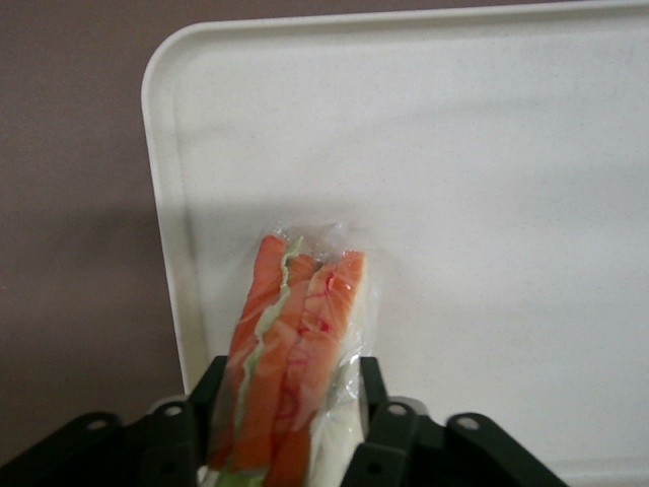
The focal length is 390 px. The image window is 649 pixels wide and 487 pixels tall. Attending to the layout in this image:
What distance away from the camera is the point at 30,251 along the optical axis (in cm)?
20.7

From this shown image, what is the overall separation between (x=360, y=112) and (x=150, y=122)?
0.328 ft

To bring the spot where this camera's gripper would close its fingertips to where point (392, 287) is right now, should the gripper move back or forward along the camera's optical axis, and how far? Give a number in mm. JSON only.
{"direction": "forward", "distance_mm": 49}

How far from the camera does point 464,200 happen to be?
20.2 centimetres

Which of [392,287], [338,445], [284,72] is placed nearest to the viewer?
[338,445]

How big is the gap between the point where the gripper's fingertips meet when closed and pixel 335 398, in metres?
0.025

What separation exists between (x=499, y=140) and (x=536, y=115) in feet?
0.071

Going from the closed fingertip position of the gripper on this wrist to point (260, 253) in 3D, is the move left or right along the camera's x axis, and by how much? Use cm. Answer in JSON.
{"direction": "left", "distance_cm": 2.1}

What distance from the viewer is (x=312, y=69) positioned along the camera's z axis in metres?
0.188

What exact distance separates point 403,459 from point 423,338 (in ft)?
0.447

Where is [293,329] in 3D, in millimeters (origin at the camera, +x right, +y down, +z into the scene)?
(-13, 32, 155)

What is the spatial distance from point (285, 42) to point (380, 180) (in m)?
0.080

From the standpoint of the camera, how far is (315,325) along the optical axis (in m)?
0.157

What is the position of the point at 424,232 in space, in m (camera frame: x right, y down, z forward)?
(0.051, -0.008, 0.206)

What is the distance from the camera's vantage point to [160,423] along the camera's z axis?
0.109 metres

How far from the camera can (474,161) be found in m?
0.198

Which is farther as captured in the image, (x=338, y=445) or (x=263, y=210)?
(x=263, y=210)

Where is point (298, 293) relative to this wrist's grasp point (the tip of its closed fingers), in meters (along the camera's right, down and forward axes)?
(0.000, -0.033, 0.009)

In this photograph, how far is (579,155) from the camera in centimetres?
19.8

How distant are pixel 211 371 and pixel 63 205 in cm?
13.1

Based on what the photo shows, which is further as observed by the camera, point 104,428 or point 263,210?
point 263,210

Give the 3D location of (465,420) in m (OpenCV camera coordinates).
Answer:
(0.038, 0.047, 0.106)

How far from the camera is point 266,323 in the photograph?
160 millimetres

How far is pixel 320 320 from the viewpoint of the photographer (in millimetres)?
159

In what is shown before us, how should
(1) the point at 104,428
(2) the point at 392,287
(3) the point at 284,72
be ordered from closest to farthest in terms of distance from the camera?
1. (1) the point at 104,428
2. (3) the point at 284,72
3. (2) the point at 392,287

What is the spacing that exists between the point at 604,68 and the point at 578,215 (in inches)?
2.82
